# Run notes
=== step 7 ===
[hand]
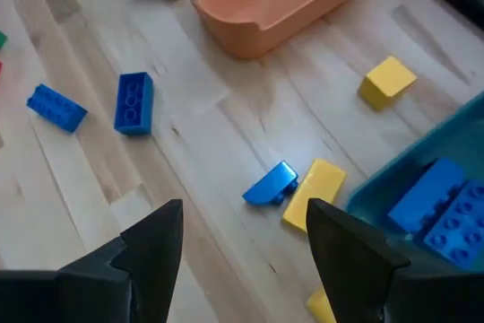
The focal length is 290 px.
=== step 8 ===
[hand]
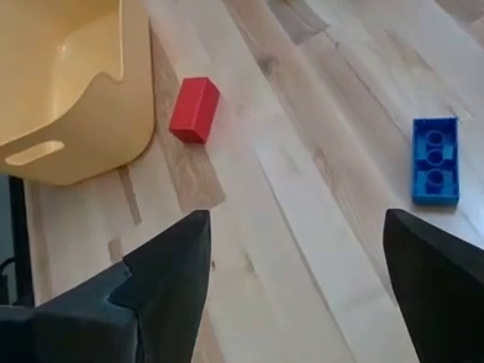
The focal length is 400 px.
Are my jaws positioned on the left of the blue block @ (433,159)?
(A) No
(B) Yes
(B)
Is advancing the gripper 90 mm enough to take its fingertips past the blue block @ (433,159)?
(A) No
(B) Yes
(A)
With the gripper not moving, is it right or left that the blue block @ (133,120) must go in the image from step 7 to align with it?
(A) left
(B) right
(B)
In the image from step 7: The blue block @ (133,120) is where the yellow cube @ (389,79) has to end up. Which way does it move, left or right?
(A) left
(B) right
(A)
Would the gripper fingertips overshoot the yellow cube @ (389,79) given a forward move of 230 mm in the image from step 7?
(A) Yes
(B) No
(A)
